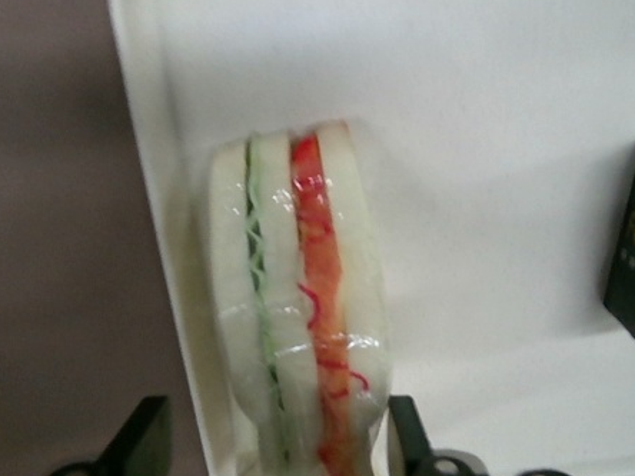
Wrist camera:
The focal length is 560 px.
**Question:** How far is point (x=391, y=246) located from point (x=353, y=403), in centimetres? Number only.
**Answer:** 7.6

**Question:** Point to a cream tray.
**Answer:** (x=538, y=70)

**Question:** What distance separates the sandwich from the camera, in centimetres? Number only.
**Answer:** 15.7

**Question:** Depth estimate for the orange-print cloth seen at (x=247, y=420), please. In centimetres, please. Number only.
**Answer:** Not in frame

